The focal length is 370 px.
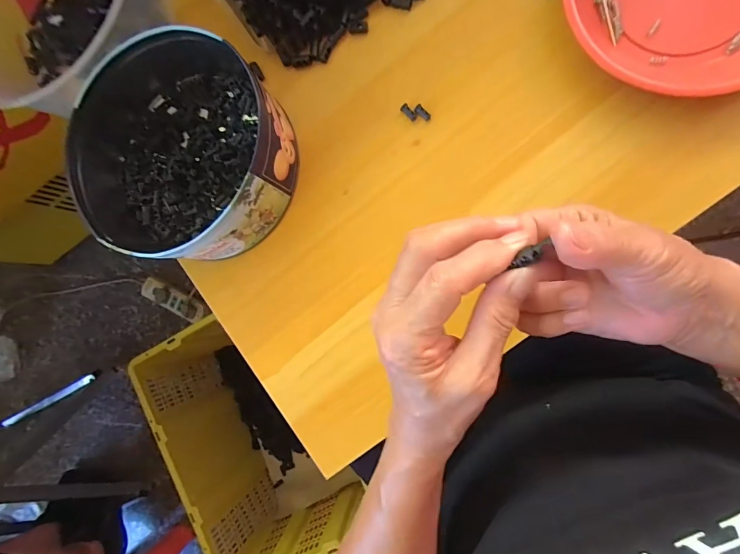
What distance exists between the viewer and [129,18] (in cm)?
39.4

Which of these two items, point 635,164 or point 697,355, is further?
point 635,164

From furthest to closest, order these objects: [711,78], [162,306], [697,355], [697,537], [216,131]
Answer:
[162,306] → [216,131] → [711,78] → [697,355] → [697,537]

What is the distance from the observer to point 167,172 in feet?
1.225

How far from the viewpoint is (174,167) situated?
0.366 metres

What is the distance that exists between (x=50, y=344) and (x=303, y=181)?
1.110 m

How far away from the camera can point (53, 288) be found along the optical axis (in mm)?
1014

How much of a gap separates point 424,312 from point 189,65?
0.371 meters

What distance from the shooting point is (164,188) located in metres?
0.372

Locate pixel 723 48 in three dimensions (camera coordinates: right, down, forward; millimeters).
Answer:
(284, -184, 298)

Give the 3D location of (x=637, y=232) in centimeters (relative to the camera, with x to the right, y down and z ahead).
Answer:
(13.4, -2.2, 18.5)

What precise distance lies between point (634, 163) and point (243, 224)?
34.0cm

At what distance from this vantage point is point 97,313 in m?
1.014

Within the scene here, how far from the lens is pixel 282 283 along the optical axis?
0.365 meters

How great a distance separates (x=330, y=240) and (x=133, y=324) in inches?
34.89

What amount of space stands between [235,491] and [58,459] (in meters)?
0.612

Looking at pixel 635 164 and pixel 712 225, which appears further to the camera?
pixel 712 225

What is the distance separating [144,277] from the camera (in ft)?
3.284

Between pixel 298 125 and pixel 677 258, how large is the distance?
0.320 m

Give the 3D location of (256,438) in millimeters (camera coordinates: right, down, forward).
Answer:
(-279, 396, 911)

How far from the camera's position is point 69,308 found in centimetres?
102.0

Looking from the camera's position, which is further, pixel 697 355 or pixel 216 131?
pixel 216 131

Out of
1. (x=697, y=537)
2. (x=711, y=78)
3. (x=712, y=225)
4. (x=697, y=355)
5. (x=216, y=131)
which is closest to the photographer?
(x=697, y=537)
